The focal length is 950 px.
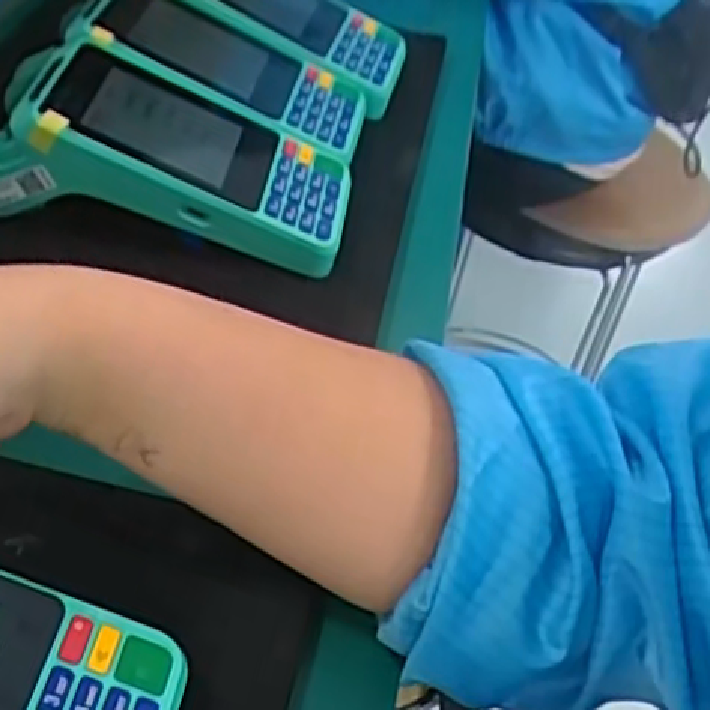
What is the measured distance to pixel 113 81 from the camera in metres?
0.438

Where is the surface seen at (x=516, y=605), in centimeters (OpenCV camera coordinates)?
(4.7, 7.4, 28.1)

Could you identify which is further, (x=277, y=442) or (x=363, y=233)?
(x=363, y=233)

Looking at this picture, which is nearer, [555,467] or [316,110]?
[555,467]

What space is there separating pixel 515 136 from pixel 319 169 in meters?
0.596

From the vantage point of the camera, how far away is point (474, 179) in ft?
3.488

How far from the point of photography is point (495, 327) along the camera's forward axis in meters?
1.724

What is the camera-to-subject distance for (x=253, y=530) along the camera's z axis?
296mm

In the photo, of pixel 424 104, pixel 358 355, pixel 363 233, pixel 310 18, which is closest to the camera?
pixel 358 355

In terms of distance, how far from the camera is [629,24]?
3.338 feet

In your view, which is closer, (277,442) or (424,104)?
(277,442)

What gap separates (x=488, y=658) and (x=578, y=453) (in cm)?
6.9

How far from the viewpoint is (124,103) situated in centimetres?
42.9

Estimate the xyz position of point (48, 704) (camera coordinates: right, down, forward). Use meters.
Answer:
(-0.082, 0.094, 0.250)

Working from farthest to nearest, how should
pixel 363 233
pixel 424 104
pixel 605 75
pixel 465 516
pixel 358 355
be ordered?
pixel 605 75 > pixel 424 104 > pixel 363 233 > pixel 358 355 > pixel 465 516

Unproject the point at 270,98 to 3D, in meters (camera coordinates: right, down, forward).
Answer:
(-0.048, -0.143, 0.527)

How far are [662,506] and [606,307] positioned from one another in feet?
3.074

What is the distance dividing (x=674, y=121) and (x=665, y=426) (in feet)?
2.809

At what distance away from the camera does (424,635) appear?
0.285 meters

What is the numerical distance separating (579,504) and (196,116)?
0.271 metres

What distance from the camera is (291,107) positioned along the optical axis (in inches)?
19.70

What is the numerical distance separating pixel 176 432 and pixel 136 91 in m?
0.228

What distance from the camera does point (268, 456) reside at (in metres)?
0.279
